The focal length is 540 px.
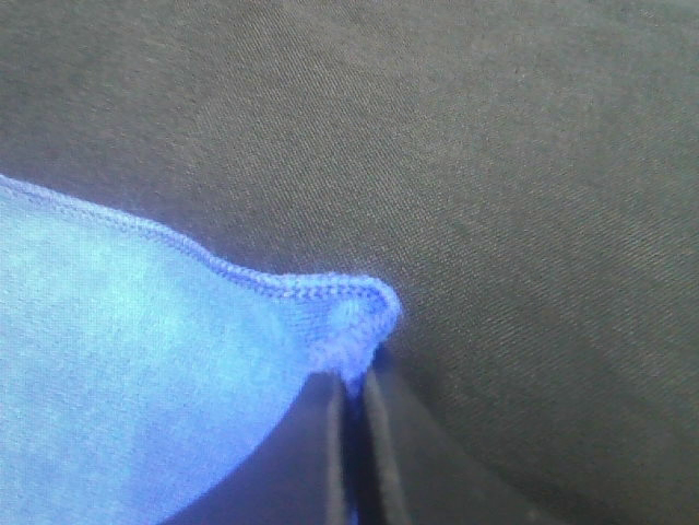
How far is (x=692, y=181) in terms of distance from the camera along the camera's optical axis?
0.778 ft

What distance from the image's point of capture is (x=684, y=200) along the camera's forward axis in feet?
0.76

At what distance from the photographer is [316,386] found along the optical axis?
9.8 cm

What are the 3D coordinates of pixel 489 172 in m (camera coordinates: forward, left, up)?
(0.232, -0.059, 0.030)

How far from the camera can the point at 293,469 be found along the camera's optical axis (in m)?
0.07

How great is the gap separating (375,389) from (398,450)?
0.02 m

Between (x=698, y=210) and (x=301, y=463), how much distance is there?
22.3 cm

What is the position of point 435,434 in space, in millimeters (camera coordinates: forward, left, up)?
(83, -13, -29)

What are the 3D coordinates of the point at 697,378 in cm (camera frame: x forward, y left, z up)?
(19.9, -12.5, -4.9)

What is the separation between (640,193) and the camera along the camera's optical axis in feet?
0.77

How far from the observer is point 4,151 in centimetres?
21.6

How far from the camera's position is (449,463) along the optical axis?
7.4cm

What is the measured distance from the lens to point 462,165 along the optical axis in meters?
0.23

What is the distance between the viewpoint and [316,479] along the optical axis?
0.07 m
